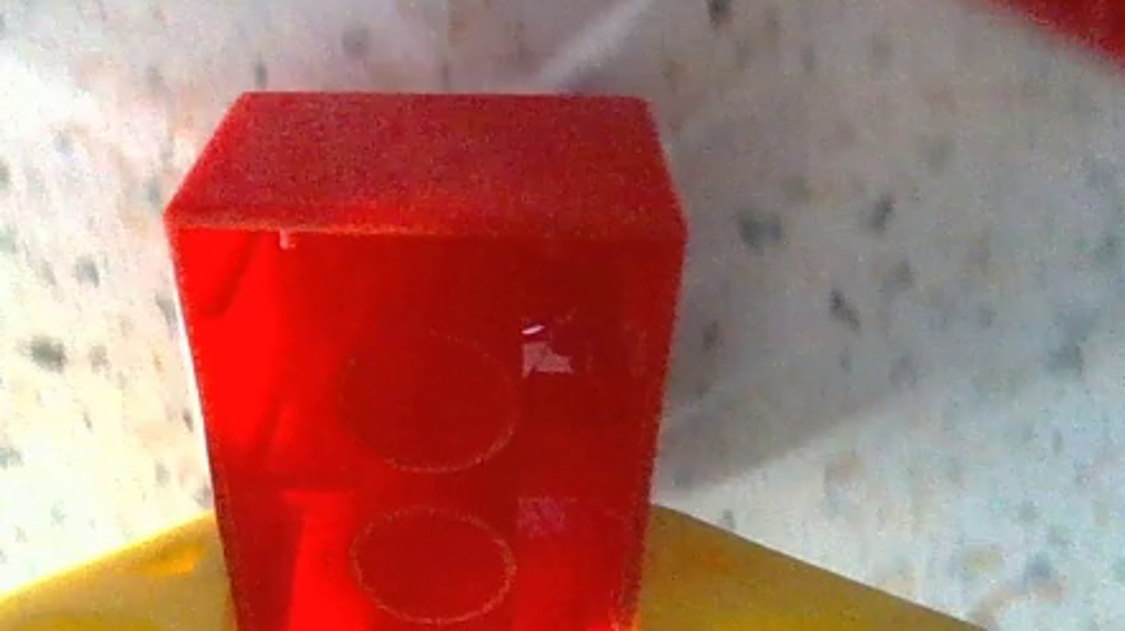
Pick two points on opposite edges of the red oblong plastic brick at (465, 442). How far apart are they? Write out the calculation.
Physical size ≈ 3.1 cm
Edges: (207, 442), (657, 442)
Size in pixels = 657 − 207 = 450 px
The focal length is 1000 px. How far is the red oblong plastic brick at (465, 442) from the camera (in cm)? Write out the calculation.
Distance from the camera = focal length × physical size ÷ size in pixels = 1000 × 3.1 ÷ 450 = 6.9 cm
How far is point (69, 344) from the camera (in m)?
0.10
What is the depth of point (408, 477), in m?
0.07
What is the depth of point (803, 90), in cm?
8.1
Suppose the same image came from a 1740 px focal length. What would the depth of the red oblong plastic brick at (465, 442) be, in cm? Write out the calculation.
Distance from the camera = focal length × physical size ÷ size in pixels = 1740 × 3.1 ÷ 450 = 12.0 cm
